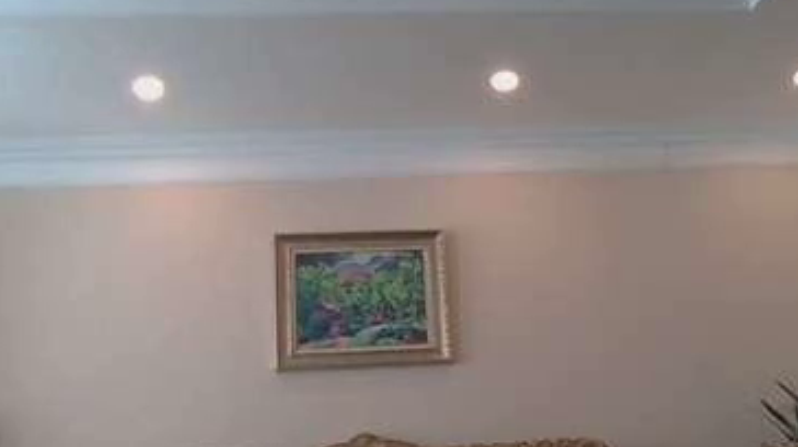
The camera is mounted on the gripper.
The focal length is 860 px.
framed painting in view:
true
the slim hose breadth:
not in the image
